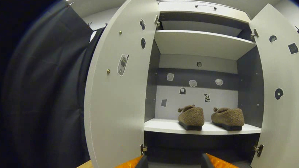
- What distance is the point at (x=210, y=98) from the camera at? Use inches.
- 24.9 in
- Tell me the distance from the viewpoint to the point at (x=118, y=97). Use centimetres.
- 24.9 cm
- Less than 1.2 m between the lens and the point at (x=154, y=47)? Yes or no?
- yes
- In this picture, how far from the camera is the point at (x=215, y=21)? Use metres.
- 0.509 m
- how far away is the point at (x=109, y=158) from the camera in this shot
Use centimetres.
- 18.5 cm
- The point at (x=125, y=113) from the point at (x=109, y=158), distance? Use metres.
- 0.132 m
